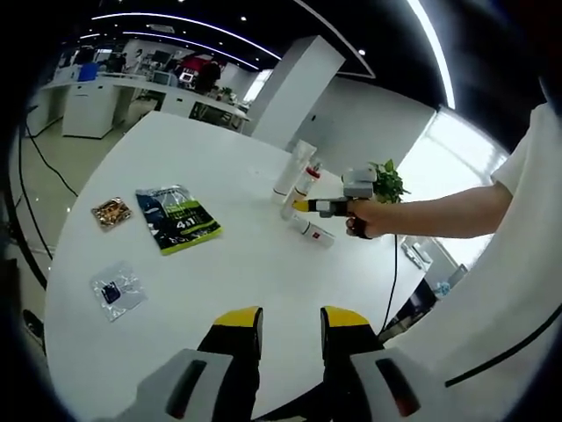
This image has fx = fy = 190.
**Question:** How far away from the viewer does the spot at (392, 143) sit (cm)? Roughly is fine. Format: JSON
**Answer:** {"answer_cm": 231}

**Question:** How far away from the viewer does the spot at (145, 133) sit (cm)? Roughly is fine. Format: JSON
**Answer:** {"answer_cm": 43}

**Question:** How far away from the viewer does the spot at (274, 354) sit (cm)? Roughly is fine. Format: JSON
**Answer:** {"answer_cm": 19}

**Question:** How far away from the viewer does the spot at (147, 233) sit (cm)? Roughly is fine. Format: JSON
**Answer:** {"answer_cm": 22}

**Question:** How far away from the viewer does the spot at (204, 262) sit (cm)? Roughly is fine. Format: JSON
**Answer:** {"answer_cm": 24}

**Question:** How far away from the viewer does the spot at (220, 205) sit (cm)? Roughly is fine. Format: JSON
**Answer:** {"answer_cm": 37}

